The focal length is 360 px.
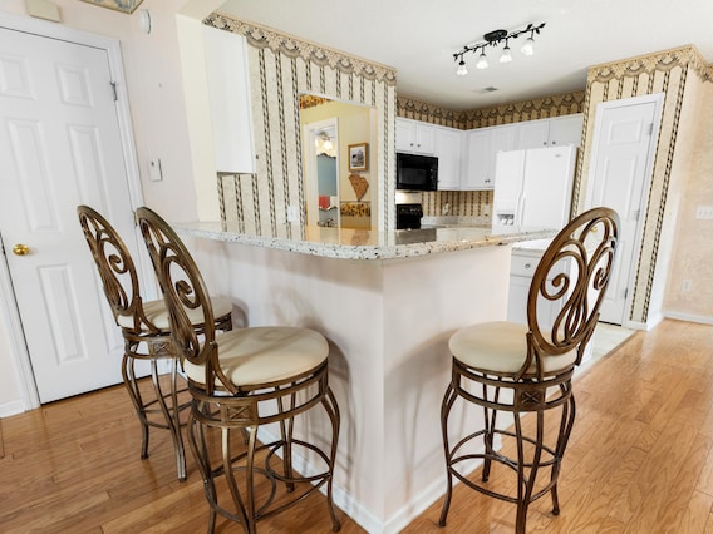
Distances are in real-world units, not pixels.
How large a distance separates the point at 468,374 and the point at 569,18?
8.93ft

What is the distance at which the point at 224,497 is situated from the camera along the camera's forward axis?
59.8 inches

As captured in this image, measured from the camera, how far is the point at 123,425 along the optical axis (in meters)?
2.04

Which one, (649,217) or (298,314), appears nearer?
(298,314)

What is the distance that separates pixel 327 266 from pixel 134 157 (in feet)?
5.99

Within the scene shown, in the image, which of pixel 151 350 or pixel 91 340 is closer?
pixel 151 350

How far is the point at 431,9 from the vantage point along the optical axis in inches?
94.3

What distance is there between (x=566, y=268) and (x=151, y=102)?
2.84 metres

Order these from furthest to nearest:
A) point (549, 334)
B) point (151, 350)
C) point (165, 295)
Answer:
point (151, 350)
point (549, 334)
point (165, 295)

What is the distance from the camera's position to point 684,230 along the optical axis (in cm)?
358

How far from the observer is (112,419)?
2.10 meters

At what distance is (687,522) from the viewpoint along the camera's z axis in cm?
131

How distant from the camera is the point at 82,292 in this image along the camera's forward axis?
2.32 meters

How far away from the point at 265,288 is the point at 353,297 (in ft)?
1.95

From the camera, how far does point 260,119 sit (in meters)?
2.82

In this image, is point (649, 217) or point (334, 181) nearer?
point (649, 217)

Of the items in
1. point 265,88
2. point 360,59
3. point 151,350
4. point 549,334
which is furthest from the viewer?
point 360,59

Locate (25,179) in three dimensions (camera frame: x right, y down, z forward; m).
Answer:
(-1.84, -0.49, 2.09)

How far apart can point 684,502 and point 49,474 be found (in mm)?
2727

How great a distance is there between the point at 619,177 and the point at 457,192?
243 cm

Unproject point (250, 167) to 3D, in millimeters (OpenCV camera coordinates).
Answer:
(-627, -594, 2176)

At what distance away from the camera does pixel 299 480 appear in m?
1.22

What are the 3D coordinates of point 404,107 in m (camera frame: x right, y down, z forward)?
(0.63, -2.05, 4.60)
